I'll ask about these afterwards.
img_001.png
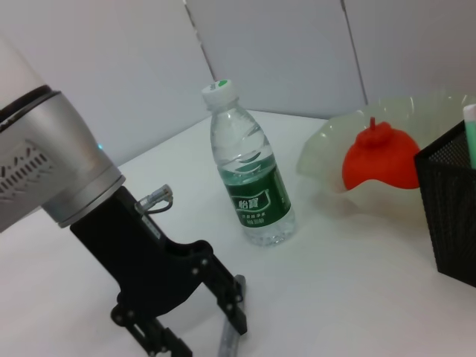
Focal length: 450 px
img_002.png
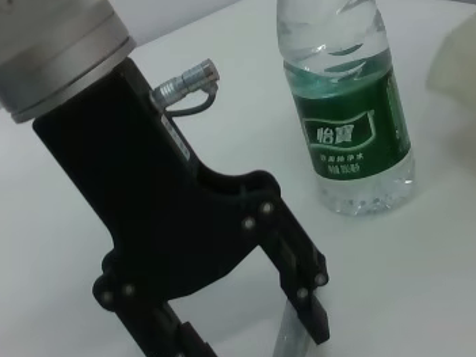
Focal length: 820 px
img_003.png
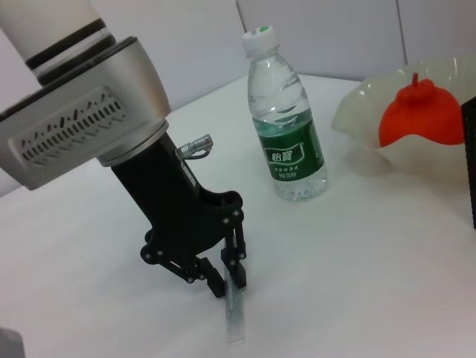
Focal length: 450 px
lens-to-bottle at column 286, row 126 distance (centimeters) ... 43.8
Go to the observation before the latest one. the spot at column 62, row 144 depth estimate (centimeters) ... 30.6
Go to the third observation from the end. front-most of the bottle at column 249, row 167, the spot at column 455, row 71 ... bottle at column 249, row 167
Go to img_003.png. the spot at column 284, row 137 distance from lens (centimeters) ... 44.2
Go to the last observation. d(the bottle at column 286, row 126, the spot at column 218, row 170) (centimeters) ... 19.5
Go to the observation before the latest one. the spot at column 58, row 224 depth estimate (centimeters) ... 59.6
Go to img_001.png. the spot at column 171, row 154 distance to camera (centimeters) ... 85.2
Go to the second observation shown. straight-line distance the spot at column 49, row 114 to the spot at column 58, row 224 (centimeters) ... 30.9
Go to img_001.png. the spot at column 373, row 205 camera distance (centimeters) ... 45.2
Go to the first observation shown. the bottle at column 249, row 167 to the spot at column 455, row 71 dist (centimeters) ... 27.3
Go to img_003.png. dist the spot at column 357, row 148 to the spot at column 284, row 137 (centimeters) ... 13.8
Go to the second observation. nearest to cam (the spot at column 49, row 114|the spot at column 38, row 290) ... spot at column 49, row 114
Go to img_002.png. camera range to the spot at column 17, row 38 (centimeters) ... 25.5
